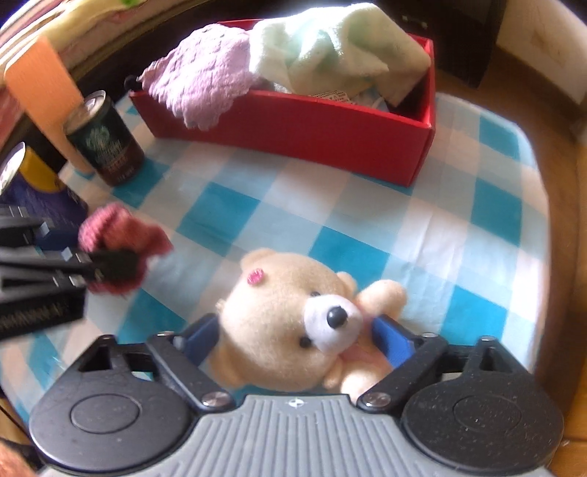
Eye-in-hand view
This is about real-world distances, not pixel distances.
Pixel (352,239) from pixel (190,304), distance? 130 mm
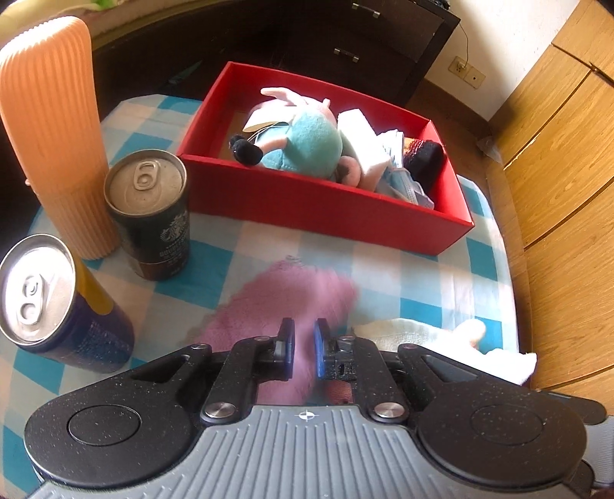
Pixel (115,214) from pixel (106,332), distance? 65 mm
